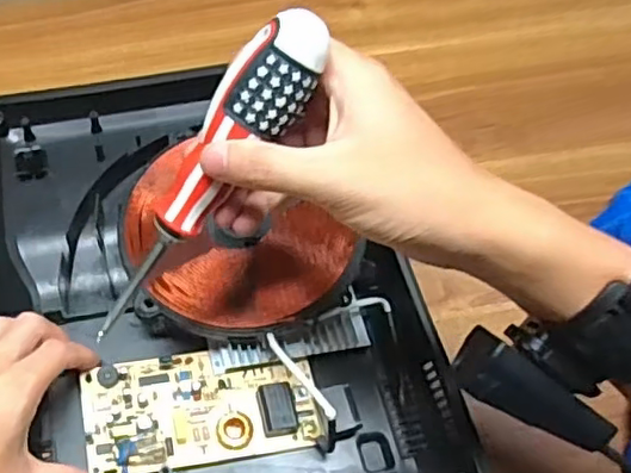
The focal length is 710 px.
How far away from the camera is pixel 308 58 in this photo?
0.302 metres

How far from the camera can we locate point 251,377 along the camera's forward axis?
0.448m

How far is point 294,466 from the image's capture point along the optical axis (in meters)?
0.430

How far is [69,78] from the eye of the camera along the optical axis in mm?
599

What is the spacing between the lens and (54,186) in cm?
49.7

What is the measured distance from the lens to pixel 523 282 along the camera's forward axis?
1.044ft

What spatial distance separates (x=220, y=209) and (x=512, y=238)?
0.419 ft

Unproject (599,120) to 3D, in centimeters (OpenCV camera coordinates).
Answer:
(22.4, -9.3, 63.7)

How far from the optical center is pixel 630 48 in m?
0.693

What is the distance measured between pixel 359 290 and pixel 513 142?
21.1cm

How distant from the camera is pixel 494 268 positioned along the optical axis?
317 mm

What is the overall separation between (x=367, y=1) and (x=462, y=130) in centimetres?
15.7

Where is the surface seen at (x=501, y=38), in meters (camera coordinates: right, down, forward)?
(0.155, -0.171, 0.666)

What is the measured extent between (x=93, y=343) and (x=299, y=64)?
248 mm

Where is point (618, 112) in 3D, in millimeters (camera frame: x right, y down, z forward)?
(240, -100, 642)

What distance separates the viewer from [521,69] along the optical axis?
0.651 meters
